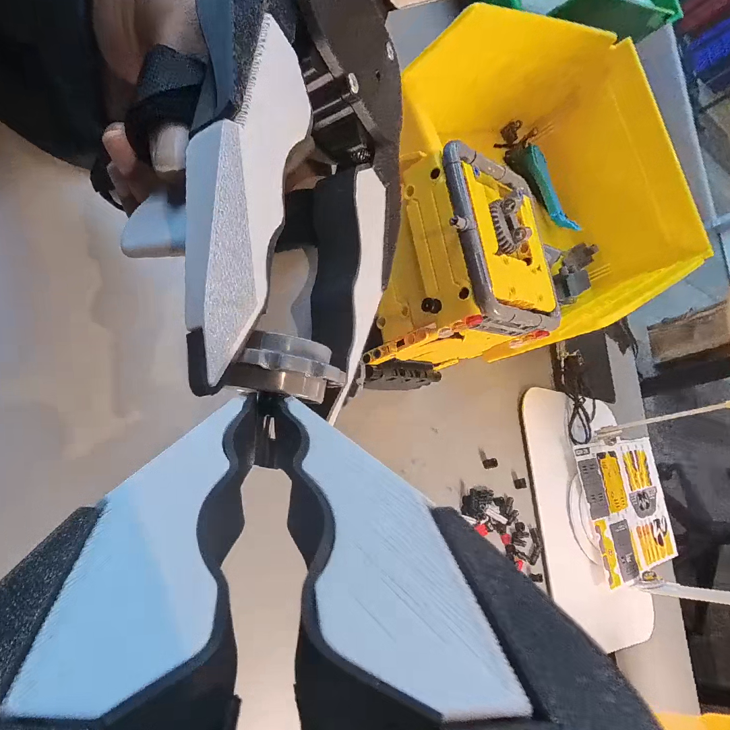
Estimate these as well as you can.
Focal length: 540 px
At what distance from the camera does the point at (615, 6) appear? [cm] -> 64.4 cm
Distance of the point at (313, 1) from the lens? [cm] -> 17.4 cm
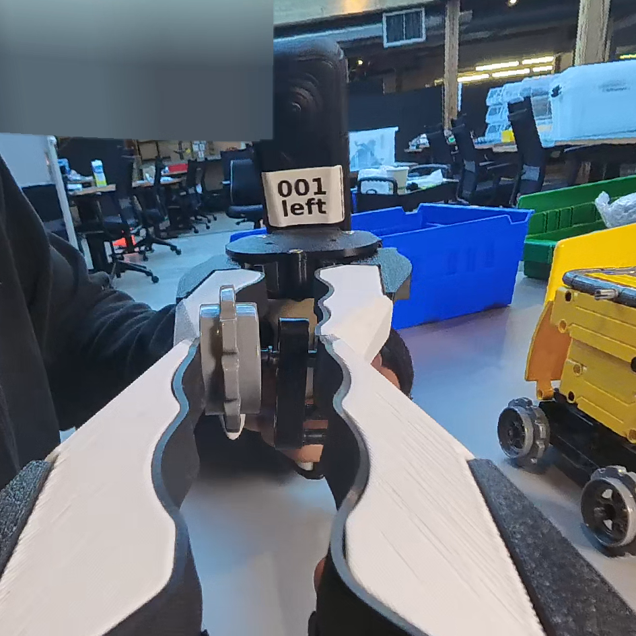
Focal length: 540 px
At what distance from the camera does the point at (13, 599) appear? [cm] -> 6.1 cm
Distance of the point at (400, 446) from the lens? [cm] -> 9.6 cm
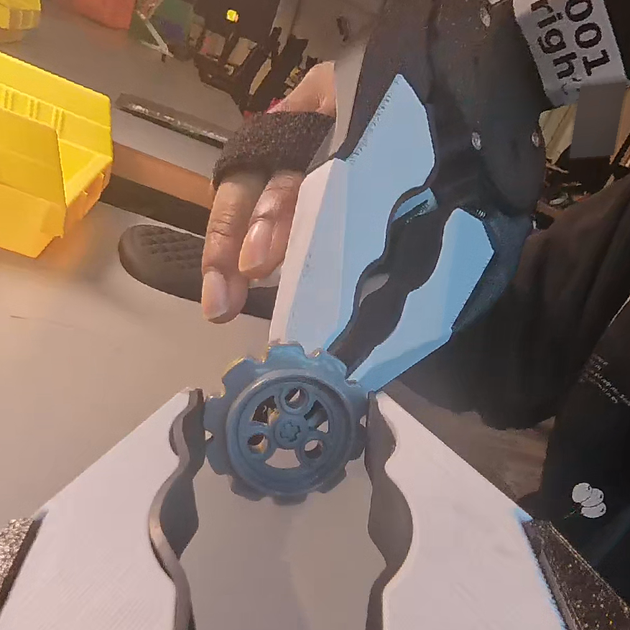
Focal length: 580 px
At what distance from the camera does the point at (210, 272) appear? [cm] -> 19.4 cm
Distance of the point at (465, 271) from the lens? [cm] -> 19.6 cm
